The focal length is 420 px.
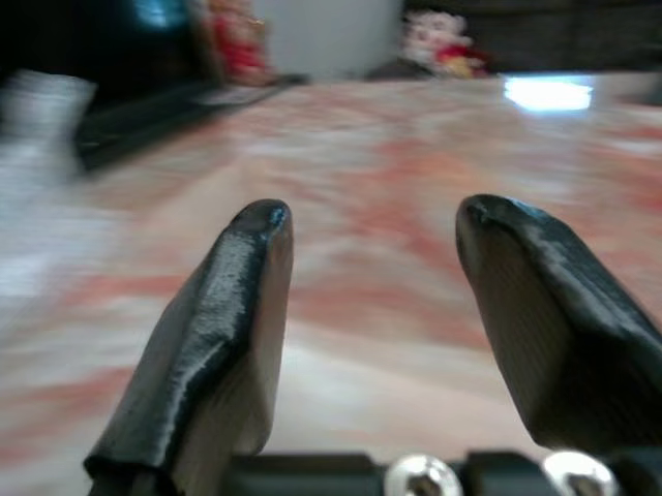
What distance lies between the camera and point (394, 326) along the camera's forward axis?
0.247m

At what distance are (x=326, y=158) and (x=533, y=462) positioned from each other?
0.474 metres

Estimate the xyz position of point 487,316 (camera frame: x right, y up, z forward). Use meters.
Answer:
(0.032, -0.014, 0.084)

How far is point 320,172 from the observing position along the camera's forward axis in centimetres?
46.9

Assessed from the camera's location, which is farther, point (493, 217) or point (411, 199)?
point (411, 199)

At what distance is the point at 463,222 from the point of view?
91mm

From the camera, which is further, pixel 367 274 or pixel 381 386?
pixel 367 274

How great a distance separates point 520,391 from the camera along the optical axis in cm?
7.2

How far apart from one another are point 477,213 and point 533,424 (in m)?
0.039

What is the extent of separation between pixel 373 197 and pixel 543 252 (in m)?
0.340

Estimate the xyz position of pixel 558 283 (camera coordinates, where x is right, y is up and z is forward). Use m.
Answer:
(0.034, -0.006, 0.061)

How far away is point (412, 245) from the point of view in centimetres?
32.3

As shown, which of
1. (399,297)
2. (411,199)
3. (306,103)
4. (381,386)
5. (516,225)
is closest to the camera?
(516,225)

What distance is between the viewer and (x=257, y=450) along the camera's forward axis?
6.9cm

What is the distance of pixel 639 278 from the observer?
0.263m

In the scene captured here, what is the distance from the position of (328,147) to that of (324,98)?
35.1cm

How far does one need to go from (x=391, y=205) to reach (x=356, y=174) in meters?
0.085

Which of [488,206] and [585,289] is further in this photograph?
[488,206]

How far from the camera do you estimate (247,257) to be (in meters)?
0.066

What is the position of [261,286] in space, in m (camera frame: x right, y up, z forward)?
(-0.010, -0.006, 0.063)

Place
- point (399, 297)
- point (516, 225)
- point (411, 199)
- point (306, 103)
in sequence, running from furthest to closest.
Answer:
point (306, 103), point (411, 199), point (399, 297), point (516, 225)

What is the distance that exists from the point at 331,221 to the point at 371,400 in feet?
0.636

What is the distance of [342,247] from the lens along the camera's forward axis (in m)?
0.330
